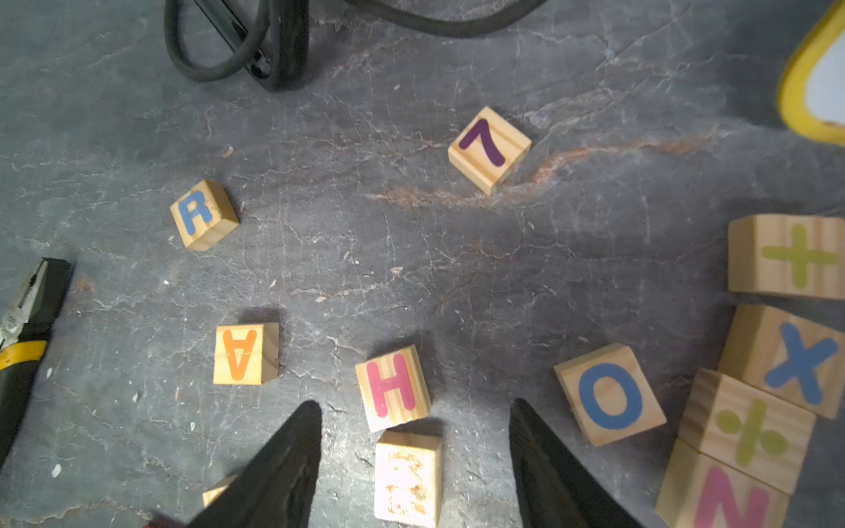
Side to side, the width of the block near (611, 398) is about 0.031 m.
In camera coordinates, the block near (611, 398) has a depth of 0.122 m.
